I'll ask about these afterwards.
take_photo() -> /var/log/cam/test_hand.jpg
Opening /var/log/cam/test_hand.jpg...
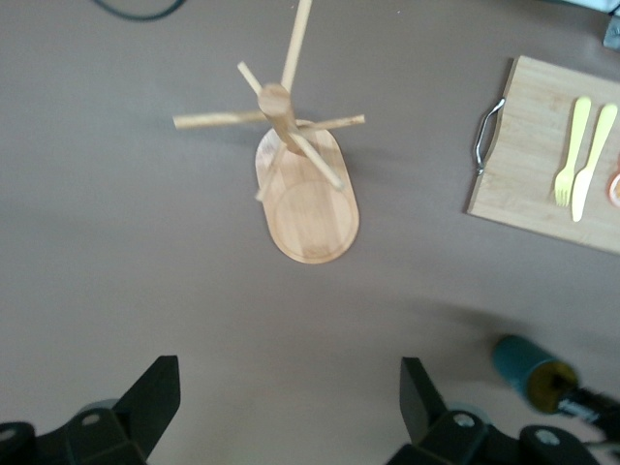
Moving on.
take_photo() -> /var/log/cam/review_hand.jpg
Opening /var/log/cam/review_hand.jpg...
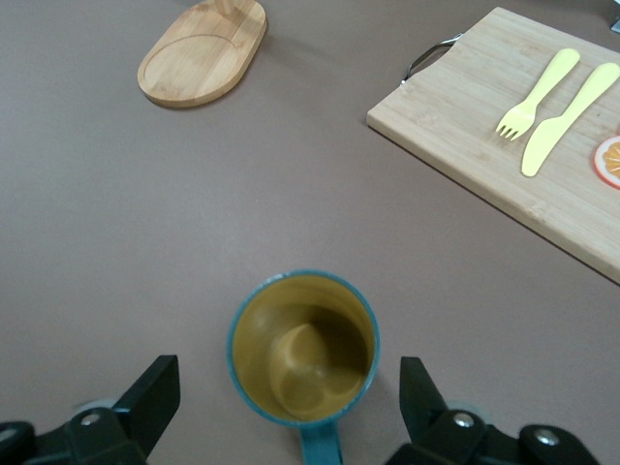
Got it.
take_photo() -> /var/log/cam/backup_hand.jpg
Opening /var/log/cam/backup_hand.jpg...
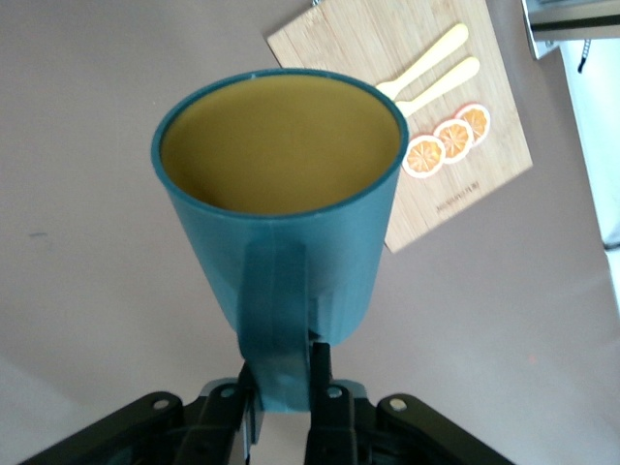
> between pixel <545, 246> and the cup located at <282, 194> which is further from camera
pixel <545, 246>
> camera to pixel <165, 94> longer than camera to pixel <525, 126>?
nope
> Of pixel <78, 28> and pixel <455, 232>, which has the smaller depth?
pixel <78, 28>
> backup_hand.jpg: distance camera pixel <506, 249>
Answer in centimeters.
62 cm
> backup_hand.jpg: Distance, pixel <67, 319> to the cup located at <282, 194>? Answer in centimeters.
49 cm
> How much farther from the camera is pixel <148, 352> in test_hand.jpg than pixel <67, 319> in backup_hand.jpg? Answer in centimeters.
10 cm
